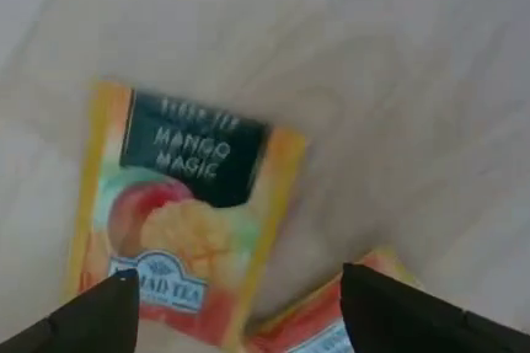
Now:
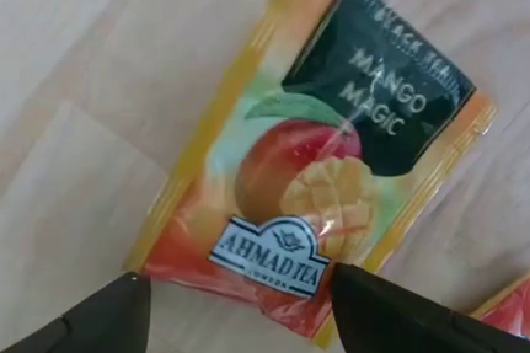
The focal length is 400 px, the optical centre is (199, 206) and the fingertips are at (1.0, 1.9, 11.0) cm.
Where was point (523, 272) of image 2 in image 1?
[371, 248]
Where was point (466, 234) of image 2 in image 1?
[325, 223]
